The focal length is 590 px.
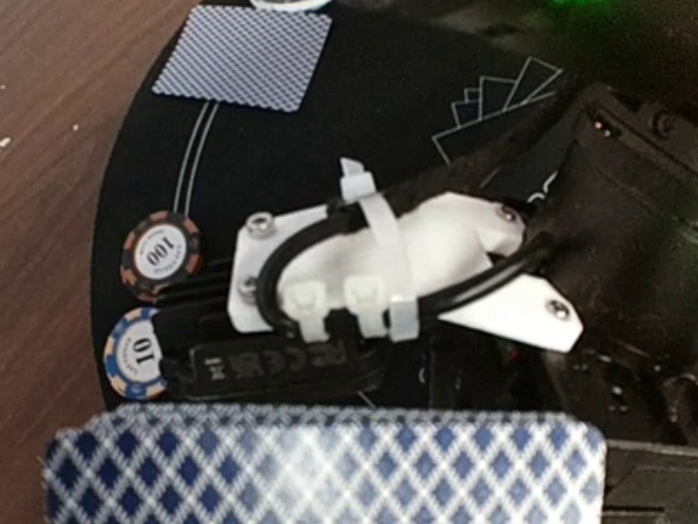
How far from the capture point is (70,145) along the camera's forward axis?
0.996 feet

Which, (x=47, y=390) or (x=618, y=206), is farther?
(x=47, y=390)

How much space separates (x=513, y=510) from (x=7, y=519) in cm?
28.3

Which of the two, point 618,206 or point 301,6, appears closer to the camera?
point 618,206

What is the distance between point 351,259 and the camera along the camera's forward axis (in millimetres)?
129

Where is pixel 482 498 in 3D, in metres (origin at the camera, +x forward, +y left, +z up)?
(0.059, -0.015, -0.025)

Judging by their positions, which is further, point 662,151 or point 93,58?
point 93,58

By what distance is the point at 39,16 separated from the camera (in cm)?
34.8

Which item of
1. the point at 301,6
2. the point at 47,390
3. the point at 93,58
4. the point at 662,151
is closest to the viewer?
the point at 662,151

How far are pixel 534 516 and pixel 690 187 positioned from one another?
0.077m

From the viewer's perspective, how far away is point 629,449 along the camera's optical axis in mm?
102

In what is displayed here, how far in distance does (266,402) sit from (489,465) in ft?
0.241

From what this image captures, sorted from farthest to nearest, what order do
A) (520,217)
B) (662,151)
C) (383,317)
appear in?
(520,217) > (383,317) > (662,151)

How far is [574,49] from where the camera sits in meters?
0.068

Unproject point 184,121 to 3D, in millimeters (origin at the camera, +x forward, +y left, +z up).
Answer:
(291, 84, 74)

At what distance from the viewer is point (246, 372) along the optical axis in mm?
122

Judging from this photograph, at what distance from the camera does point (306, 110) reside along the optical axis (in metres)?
0.282

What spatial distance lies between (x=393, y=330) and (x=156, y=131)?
21.6 centimetres

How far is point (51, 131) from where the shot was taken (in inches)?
12.21

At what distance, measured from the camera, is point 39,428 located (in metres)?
0.254

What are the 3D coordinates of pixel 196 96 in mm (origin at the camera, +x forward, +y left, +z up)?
(293, 78, 87)

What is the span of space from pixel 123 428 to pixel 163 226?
0.218m

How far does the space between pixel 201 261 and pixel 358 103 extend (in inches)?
4.16
